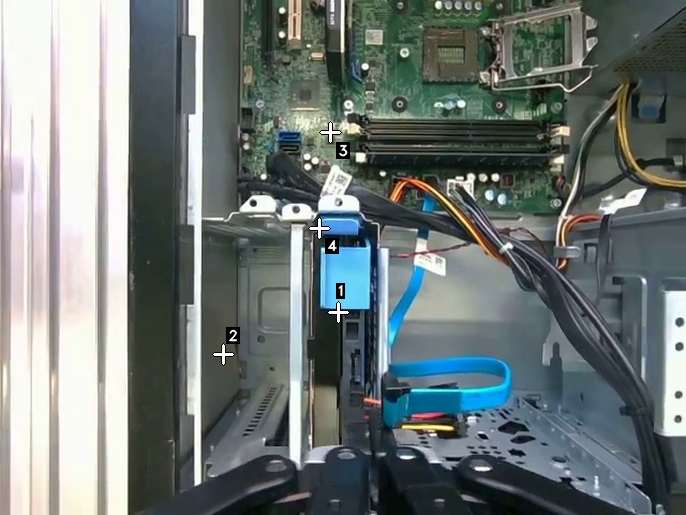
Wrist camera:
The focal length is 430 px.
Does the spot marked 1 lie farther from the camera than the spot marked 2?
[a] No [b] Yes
[a] No
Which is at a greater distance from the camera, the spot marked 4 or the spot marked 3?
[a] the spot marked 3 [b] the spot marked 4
[a] the spot marked 3
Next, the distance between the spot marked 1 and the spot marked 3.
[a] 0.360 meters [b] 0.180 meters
[b] 0.180 meters
